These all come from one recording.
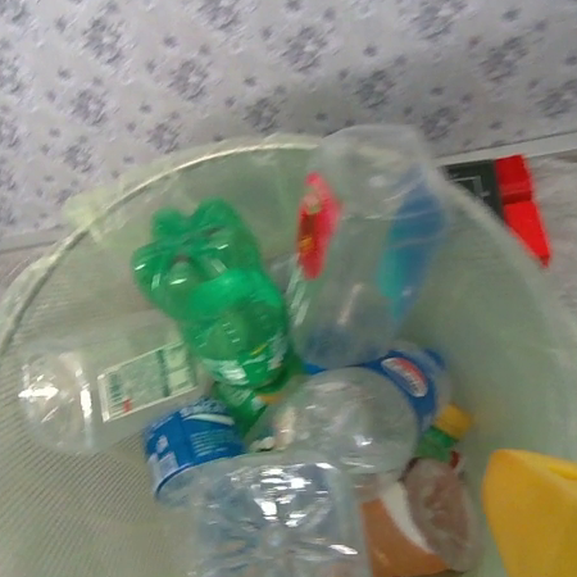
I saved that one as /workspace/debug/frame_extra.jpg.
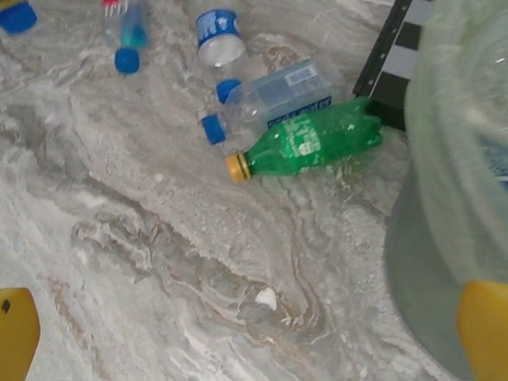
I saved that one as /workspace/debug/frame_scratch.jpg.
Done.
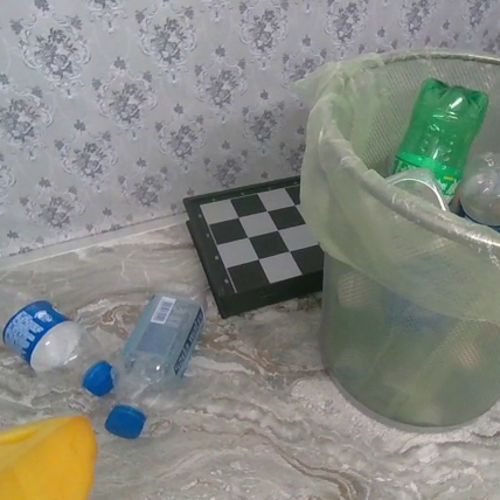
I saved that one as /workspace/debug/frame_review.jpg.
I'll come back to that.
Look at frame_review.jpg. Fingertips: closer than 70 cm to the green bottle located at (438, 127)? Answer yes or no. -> yes
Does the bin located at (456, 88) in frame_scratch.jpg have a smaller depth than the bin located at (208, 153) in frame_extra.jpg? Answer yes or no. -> yes
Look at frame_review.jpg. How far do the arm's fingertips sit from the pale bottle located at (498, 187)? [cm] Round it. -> 34
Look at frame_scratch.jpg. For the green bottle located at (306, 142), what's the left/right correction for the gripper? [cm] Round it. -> right: 6
